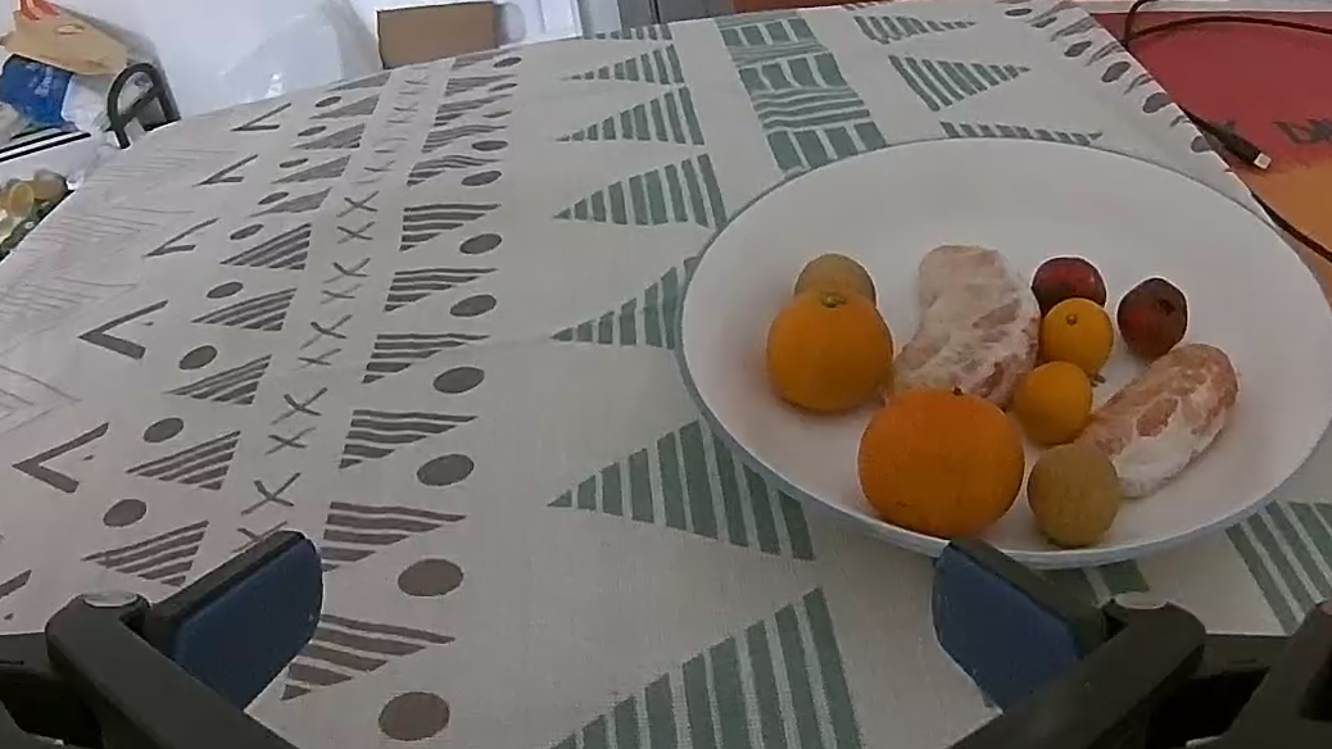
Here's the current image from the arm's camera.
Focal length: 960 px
the smaller orange fruit near <825, 348> width estimate = 0.04 m.
camera proximity the smaller orange fruit near <825, 348> vs the white plate near <1040, 203> = The smaller orange fruit.
